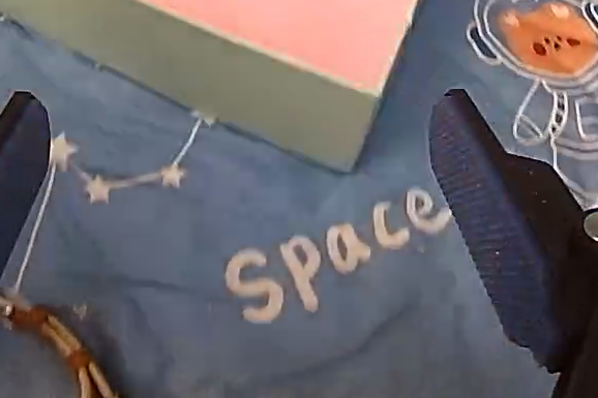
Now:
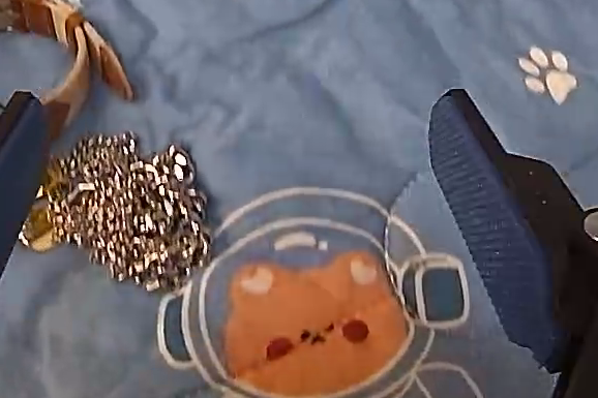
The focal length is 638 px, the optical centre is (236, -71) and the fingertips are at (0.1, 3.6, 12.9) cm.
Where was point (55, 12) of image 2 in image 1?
[57, 345]
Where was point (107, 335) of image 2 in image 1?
out of view
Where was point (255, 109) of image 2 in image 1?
out of view
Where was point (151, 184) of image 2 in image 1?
out of view
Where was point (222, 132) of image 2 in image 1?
out of view
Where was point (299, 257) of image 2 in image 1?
out of view
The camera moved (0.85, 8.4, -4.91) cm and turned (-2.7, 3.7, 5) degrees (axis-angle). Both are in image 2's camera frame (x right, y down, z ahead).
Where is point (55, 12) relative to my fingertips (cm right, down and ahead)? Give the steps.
Same point in image 1: (57, 345)
Lens distortion: too large to triangulate
Depth by eye ≈ 19.7 cm
Right of the camera ≈ -5.8 cm
Down from the camera ≈ 2.7 cm
Offset = (right, down, depth) − fingertips = (-5.8, 2.7, 19.7) − (0.1, 3.6, 12.9) = (-5.9, -0.9, 6.8) cm
Between the fingers? no
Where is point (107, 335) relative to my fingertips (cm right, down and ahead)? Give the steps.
Same point in image 1: out of view, so can't triangulate
Depth by eye ≈ 13.4 cm
Right of the camera ≈ -3.2 cm
Down from the camera ≈ 10.2 cm
Offset = (right, down, depth) − fingertips = (-3.2, 10.2, 13.4) − (0.1, 3.6, 12.9) = (-3.3, 6.6, 0.5) cm
Between the fingers? no
